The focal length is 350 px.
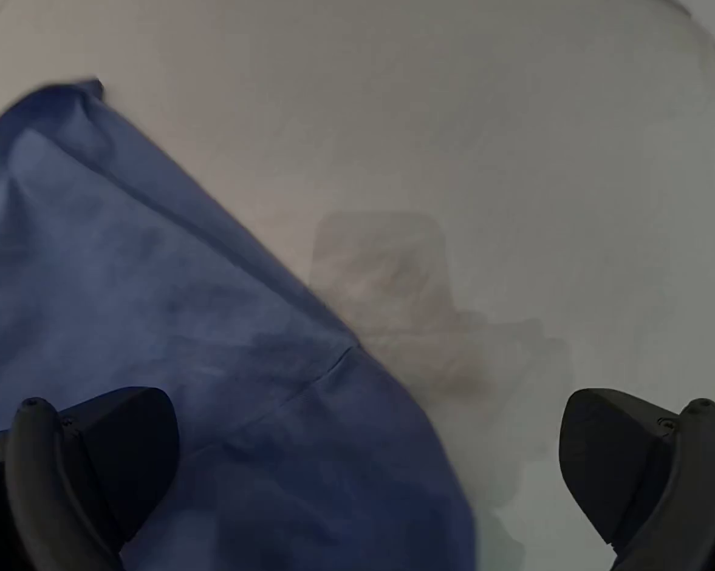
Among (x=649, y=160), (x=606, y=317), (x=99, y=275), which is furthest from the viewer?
(x=649, y=160)

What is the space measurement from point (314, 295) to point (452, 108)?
4.66 inches

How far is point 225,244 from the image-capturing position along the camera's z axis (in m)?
0.129

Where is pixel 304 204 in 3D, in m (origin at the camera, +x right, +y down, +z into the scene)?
(-0.022, -0.033, 0.136)

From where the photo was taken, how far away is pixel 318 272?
0.429 ft

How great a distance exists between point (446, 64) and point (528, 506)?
0.229 m

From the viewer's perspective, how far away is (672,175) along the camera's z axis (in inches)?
6.75

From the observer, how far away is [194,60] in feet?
0.488

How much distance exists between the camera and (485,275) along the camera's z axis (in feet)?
0.451

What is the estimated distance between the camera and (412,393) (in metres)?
0.124

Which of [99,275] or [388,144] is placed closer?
[99,275]

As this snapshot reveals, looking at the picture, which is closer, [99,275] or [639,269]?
[99,275]

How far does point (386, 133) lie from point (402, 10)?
4.41 inches

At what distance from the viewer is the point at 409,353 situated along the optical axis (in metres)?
0.127

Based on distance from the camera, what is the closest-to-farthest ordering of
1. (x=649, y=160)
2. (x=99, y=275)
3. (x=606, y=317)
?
(x=99, y=275) < (x=606, y=317) < (x=649, y=160)

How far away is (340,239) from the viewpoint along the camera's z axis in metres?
0.135

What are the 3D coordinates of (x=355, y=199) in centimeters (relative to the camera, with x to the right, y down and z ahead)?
(-0.1, -3.6, 13.9)

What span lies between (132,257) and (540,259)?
0.584 feet

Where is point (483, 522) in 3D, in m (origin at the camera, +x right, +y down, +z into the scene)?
(0.048, 0.098, 0.114)

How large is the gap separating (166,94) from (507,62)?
205mm

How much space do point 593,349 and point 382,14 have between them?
0.747 ft

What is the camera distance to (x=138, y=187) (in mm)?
129

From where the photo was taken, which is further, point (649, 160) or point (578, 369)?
point (649, 160)
